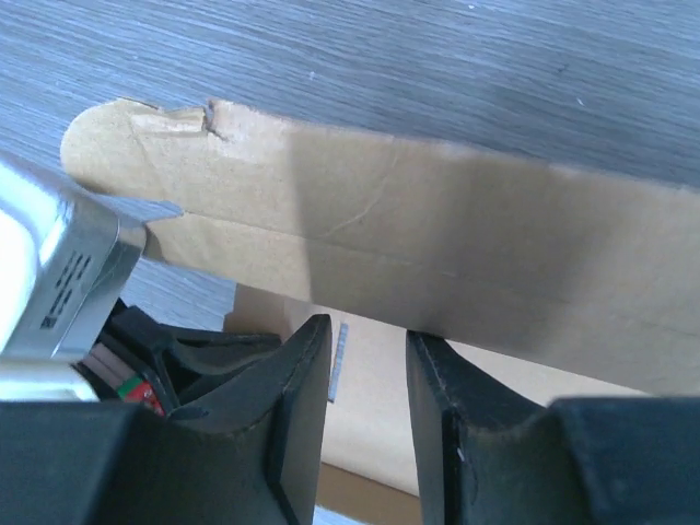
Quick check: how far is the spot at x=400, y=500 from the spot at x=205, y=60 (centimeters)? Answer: Looks like 28.2 cm.
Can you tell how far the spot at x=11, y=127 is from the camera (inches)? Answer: Approximately 13.2 in.
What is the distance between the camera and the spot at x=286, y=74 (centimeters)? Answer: Approximately 26.2 cm.
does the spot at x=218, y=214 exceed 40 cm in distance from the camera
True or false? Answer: False
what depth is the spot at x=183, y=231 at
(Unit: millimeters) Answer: 160 mm from the camera.
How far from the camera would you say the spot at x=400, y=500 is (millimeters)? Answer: Somewhere near 276 mm.
